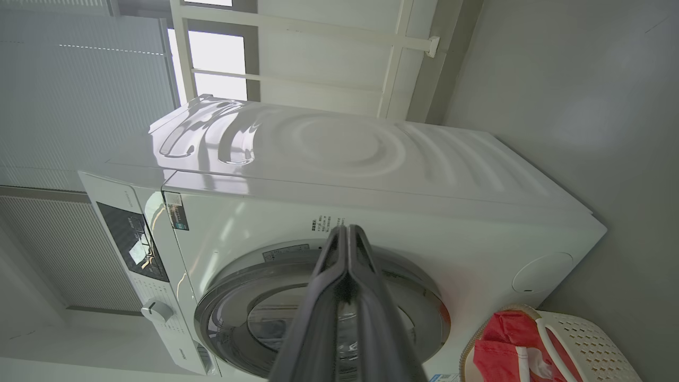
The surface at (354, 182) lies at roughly 16.5 inches from the camera.
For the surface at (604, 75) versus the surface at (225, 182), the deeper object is the surface at (604, 75).
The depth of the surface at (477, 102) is 34.7 inches.
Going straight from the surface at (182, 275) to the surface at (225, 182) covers 8.2 inches.
